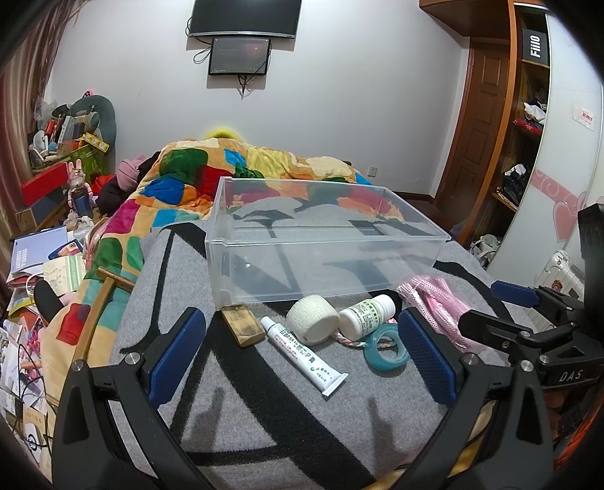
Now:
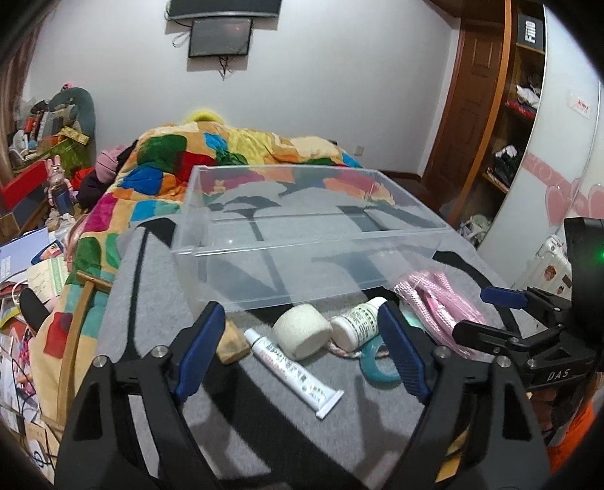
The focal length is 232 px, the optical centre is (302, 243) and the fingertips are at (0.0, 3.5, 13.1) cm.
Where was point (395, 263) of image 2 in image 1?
[399, 269]
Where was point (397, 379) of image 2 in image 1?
[397, 368]
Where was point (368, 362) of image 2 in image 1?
[371, 351]
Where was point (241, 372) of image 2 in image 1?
[256, 354]
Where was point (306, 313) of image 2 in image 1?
[317, 301]
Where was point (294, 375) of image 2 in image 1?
[304, 357]
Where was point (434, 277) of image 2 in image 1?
[434, 281]
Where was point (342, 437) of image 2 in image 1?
[344, 417]
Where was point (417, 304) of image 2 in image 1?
[417, 303]
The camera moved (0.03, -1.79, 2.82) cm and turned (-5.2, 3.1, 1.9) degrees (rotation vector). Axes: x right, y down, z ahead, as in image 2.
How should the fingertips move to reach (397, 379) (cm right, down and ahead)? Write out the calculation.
In image 1: (397, 368)
Lens distortion: too large to triangulate
Depth ≈ 13.7 cm
Right of the camera ≈ 6.9 cm
Down from the camera ≈ 9.8 cm
Offset = (right, down, depth) − fingertips = (6.9, 9.8, 13.7) − (0.0, 3.5, 13.1) = (6.9, 6.3, 0.6) cm
Between the fingers? no
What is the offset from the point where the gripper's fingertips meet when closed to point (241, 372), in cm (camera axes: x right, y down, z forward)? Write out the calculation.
In image 1: (256, 354)
Lens distortion: too large to triangulate
Depth ≈ 14.4 cm
Right of the camera ≈ -4.3 cm
Down from the camera ≈ 9.2 cm
Offset = (right, down, depth) − fingertips = (-4.3, 9.2, 14.4) − (0.0, 3.5, 13.1) = (-4.3, 5.7, 1.3) cm
Between the fingers? no
